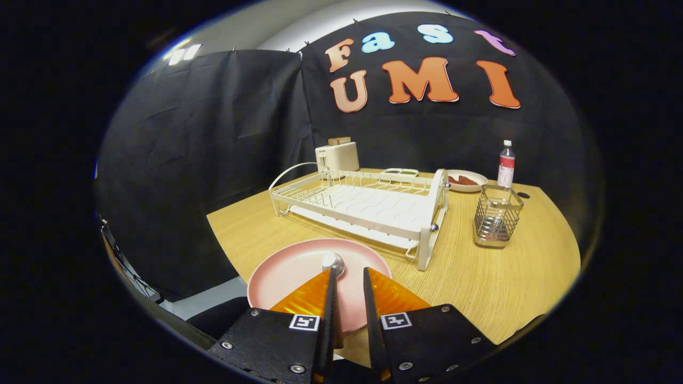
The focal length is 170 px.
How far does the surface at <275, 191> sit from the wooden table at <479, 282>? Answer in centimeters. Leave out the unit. 48.2
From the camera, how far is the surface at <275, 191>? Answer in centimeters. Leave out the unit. 42.9
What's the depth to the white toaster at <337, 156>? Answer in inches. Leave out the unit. 26.3
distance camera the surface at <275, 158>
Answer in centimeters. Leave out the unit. 100.0
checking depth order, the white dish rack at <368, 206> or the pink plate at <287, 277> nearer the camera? pink plate
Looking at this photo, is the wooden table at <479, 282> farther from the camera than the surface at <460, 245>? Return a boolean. false
